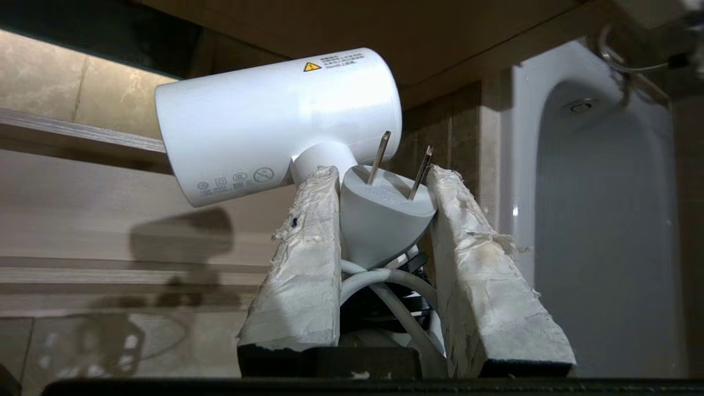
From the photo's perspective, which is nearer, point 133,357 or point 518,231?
point 518,231

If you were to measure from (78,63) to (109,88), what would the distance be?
0.073 meters

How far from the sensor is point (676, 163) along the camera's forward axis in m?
0.987

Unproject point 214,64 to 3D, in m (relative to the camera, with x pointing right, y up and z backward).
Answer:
(-0.242, 0.233, -0.609)

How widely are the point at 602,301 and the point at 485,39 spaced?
0.792 meters

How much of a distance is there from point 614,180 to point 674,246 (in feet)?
0.771

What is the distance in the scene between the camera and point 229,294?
1.588 ft

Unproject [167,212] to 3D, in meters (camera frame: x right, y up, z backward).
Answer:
(-0.323, -0.024, -0.607)

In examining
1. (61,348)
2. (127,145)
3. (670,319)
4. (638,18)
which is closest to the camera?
(638,18)

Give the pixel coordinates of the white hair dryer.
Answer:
[275, 121]

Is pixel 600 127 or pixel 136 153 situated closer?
pixel 136 153

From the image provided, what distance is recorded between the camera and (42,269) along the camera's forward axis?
1.369 feet

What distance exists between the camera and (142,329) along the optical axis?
0.785 metres

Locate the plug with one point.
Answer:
[385,214]

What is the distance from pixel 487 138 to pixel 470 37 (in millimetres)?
179

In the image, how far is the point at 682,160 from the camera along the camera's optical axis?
3.283 ft

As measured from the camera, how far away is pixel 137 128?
0.820 m

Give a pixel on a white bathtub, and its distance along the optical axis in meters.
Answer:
[599, 220], 0.918 meters

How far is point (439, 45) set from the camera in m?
0.483

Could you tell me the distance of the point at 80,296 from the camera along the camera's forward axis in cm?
38.4
